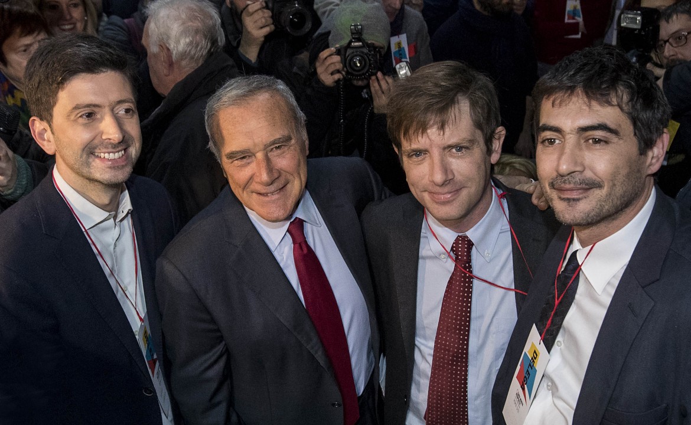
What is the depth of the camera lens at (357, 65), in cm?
318.6
